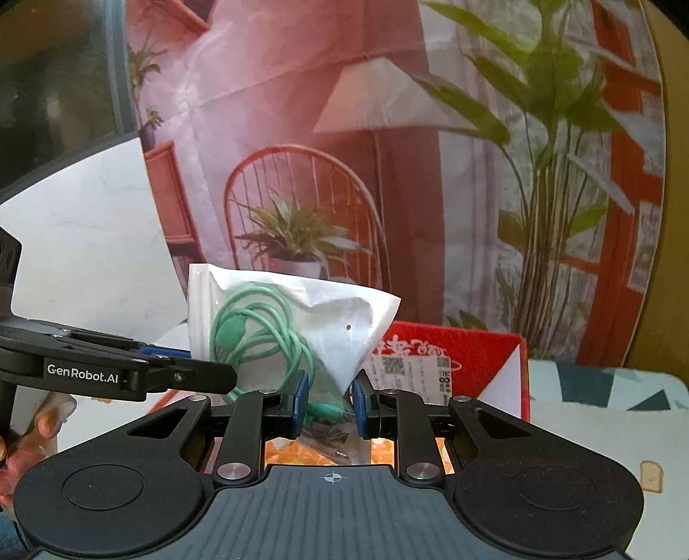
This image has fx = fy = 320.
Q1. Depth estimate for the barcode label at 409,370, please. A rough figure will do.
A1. 35 cm

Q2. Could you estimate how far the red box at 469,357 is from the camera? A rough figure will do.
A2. 30 cm

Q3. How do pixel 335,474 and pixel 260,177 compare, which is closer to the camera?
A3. Pixel 335,474

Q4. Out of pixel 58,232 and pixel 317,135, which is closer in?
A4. Pixel 317,135

